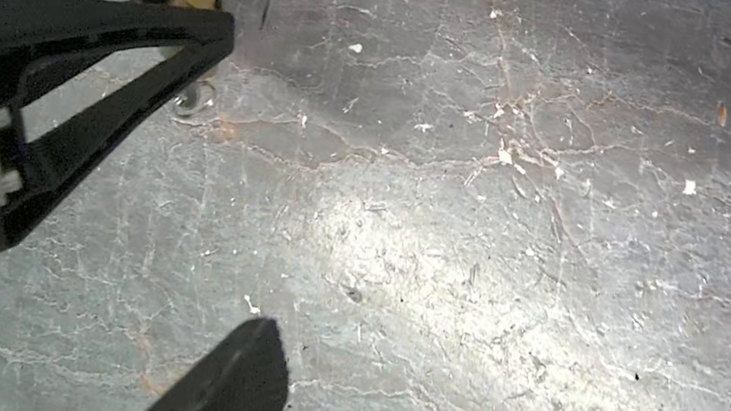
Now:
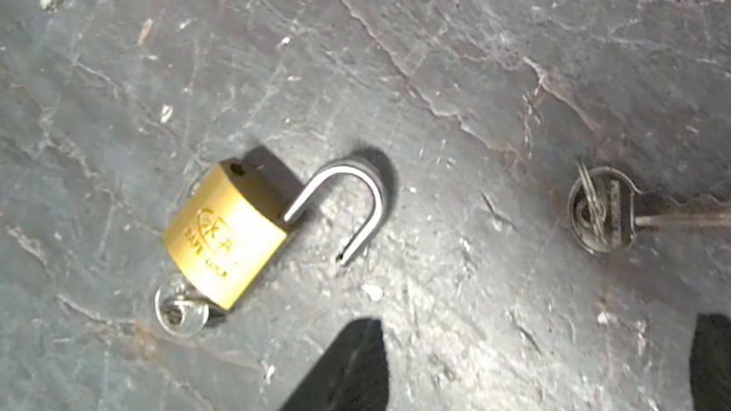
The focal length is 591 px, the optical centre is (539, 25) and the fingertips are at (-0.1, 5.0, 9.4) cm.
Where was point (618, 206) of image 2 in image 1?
out of view
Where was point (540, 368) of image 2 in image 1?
[462, 59]
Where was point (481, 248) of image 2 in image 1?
out of view
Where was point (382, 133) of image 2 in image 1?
out of view
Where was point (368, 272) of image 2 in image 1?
[351, 37]
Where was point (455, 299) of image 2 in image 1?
[404, 34]
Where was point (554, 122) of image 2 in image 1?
out of view
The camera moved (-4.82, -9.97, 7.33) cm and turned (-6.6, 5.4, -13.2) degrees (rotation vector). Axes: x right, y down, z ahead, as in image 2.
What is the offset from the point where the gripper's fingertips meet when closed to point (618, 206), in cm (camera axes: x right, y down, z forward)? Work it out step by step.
Match in image 1: out of view, so can't triangulate
Estimated depth: about 13.8 cm
Right of the camera: about 1.8 cm
Down from the camera: about 4.0 cm
From the fingertips = (right, down, depth) - fingertips = (1.8, 4.0, 13.8) - (-0.1, 5.0, 9.4) = (1.9, -1.0, 4.4) cm
Would closing now pinch that exact spot? no
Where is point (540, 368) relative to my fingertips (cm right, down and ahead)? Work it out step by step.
Match in image 1: (462, 59)
Lens distortion: small
With the camera's turn undone = (462, 59) rotated by (6.6, -5.4, 13.2) degrees = (407, -34)
Disparity in y = -34 - 368 = -402 px
Pixels from centre = -34 - 25 = -59 px
Depth = (focal length * move down - pixels from centre * move ahead) / disparity = (591 * (-9.97) - (-59) * 7.33) / (-402) = (-5892.27 - (-432.47)) / (-402) = -5459.8 / (-402) = 13.6 cm
Right of the camera: about 0.0 cm
Down from the camera: about 7.4 cm
From the fingertips = (right, down, depth) - fingertips = (0.0, 7.4, 13.6) - (-0.1, 5.0, 9.4) = (0.1, 2.4, 4.2) cm
Would closing now pinch that exact spot? no
